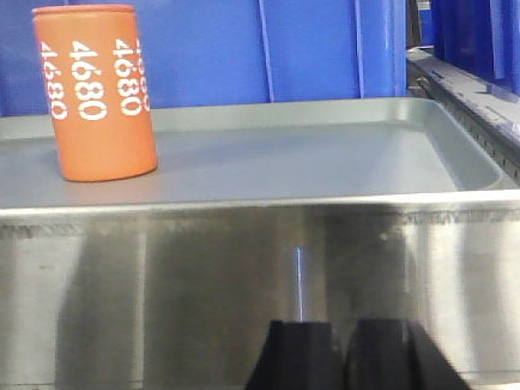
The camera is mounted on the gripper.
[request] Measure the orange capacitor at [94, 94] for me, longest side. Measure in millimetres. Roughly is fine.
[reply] 82 millimeters
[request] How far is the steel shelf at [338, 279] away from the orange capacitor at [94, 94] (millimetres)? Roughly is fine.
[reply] 157 millimeters
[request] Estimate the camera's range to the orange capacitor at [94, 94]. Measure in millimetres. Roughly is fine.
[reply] 278 millimeters
